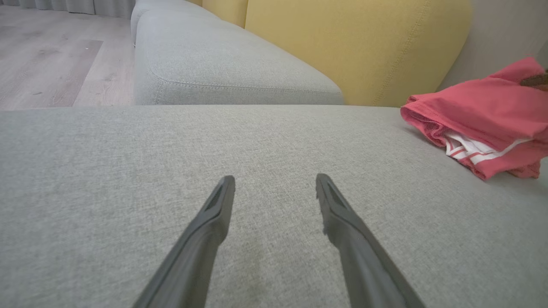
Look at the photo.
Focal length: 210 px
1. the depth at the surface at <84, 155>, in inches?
5.6 inches
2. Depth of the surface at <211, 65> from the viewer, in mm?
474 millimetres
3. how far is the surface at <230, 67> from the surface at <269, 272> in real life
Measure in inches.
19.4 inches
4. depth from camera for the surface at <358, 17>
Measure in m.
0.637 metres
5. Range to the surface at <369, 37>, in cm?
61.2 centimetres
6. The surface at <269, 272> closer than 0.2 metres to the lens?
Yes
